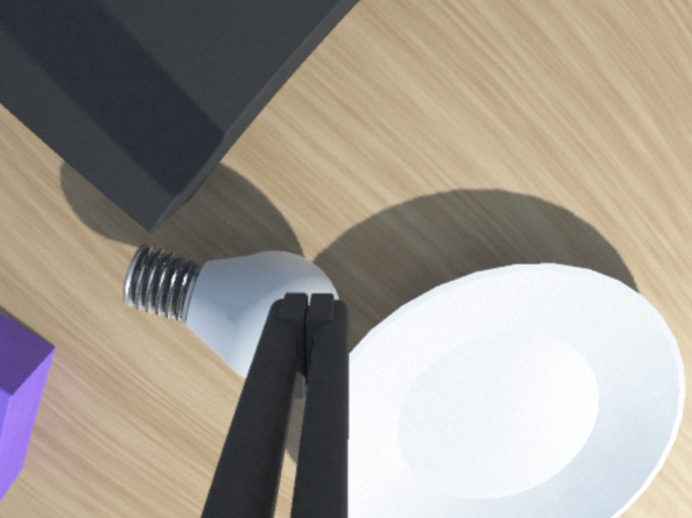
How far forward until the jaws are level with the spot at (492, 30)?
=> 3.3 inches
Q: in the gripper's frame, how should the end effector translate to align with the plate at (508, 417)?
=> right 3.3 inches; down 3.4 inches
How far off are the gripper fingertips from the bulb?
=> 2.3 inches
Move the jaws to point at the spot at (492, 30): how far each way?
=> right 2.5 inches; up 3.3 inches
If the jaws kept going straight ahead, would they pass within 1.7 inches of the spot at (384, 419)? Yes or no?
=> no
How far in front of the tool tip does the plate sit along the gripper's pointing direction, ignoring sideways offset?
=> 3.3 inches
The spot at (384, 419): how far in front of the fingers, along the direction the hand points?
=> 3.2 inches
